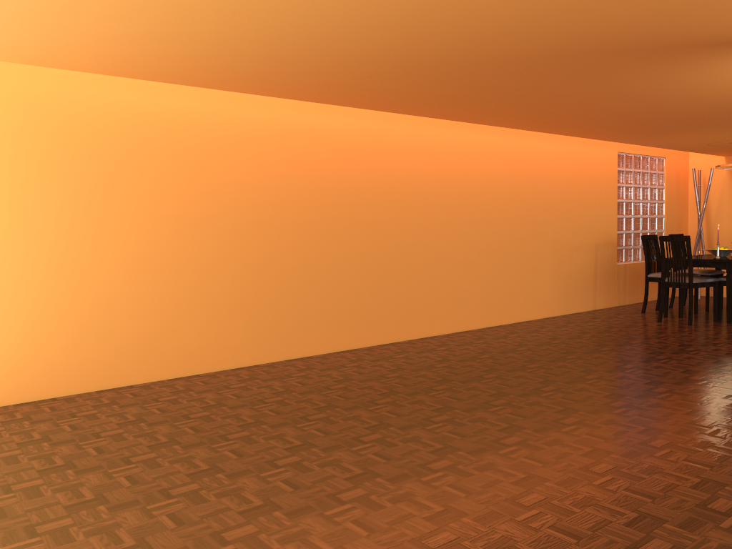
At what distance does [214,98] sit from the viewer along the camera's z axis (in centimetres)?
405

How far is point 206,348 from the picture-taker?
161 inches

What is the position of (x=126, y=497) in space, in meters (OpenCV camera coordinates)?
(-0.82, 0.76, 2.17)

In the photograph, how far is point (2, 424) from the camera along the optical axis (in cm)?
304

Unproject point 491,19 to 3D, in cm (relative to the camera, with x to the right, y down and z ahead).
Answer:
(49, -101, 250)

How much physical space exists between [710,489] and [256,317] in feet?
9.57

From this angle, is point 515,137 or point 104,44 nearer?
point 104,44

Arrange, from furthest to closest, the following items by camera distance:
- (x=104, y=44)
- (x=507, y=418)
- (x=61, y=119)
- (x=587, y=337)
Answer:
1. (x=587, y=337)
2. (x=61, y=119)
3. (x=507, y=418)
4. (x=104, y=44)

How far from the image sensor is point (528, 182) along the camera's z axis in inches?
238

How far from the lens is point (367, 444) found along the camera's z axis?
2658 millimetres

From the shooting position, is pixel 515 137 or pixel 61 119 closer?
pixel 61 119

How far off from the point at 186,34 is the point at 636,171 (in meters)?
6.05

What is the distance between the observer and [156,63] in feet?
9.99

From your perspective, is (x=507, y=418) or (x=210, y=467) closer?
(x=210, y=467)

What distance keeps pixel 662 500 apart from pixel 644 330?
365cm

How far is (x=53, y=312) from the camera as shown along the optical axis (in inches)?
138

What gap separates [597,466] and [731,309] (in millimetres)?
4132

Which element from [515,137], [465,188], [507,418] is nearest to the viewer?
[507,418]

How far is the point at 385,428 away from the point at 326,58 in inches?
68.9

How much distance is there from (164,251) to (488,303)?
9.95 feet

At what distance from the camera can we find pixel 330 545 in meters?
1.81

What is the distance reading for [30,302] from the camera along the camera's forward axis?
344cm

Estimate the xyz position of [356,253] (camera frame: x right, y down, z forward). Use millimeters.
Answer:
(-73, -160, 4806)
